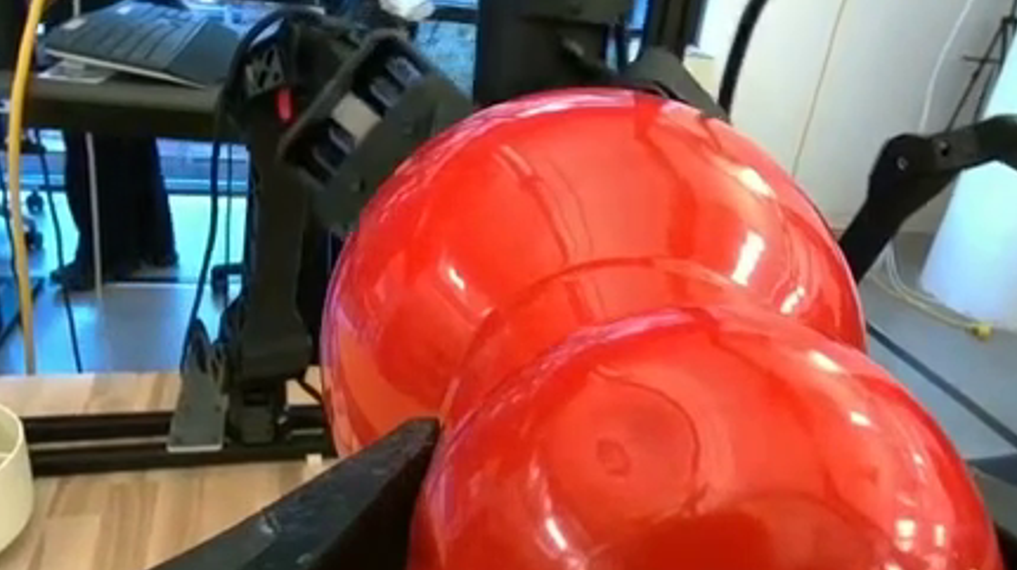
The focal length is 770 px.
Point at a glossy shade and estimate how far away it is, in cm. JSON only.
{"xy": [703, 564], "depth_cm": 6.3}
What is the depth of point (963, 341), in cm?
305.8
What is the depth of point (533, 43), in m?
0.30
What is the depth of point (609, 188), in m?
0.12
